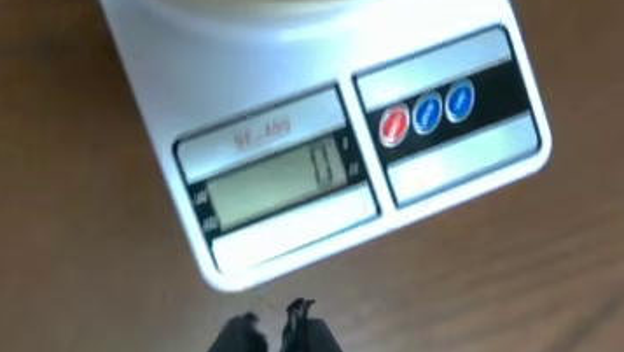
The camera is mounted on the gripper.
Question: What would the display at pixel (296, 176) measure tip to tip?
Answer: It's about 5.2 centimetres long.

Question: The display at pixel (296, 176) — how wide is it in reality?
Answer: About 1.9 centimetres, judging by the image.

